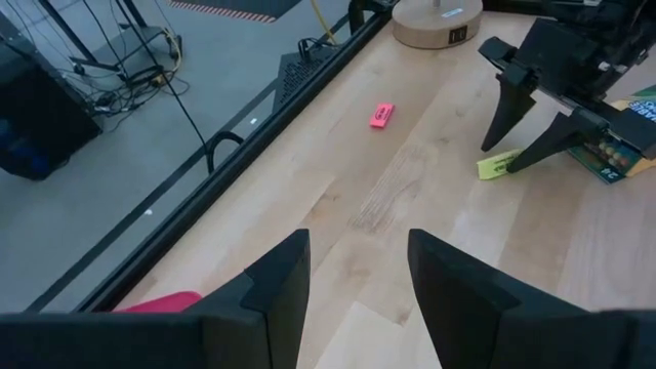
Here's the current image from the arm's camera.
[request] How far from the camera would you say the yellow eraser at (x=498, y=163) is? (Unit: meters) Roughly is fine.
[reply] About 0.35 meters
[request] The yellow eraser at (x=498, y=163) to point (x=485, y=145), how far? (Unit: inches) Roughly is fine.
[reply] About 1 inch
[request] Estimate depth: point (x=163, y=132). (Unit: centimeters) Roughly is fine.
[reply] About 199 centimeters
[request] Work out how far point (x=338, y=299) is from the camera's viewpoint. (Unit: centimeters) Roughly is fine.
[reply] About 30 centimeters
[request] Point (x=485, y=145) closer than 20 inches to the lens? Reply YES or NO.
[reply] YES
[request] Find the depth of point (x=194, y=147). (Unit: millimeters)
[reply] About 1855 millimeters
